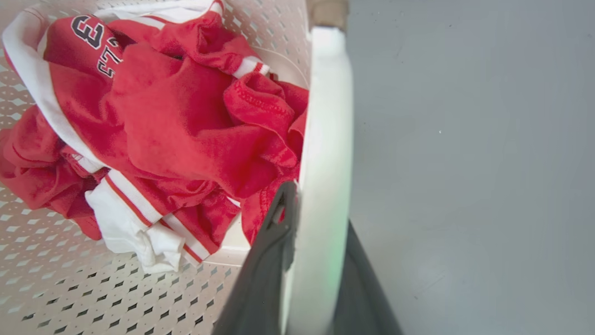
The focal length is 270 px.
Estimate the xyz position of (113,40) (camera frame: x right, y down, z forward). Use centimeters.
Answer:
(-12.2, -8.4, 18.1)

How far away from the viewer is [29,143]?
0.189m

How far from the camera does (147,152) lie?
0.151m

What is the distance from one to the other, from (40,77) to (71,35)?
4.6cm

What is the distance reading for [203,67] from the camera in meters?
0.160

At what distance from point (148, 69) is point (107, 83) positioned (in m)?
0.050

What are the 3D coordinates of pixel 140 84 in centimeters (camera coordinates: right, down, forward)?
(-8.7, -4.6, 15.3)

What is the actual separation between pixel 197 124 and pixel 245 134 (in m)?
0.026

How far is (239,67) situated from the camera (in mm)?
168

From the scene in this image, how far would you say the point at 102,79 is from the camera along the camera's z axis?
18.1 cm

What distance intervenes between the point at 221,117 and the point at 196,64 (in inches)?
1.27

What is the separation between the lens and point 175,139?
14.6 centimetres

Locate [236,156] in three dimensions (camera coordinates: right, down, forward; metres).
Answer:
(-0.034, -0.006, 0.153)

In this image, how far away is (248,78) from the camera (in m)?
0.161

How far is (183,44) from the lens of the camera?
160 millimetres

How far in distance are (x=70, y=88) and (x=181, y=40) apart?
0.073 m

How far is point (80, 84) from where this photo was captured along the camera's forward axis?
168mm
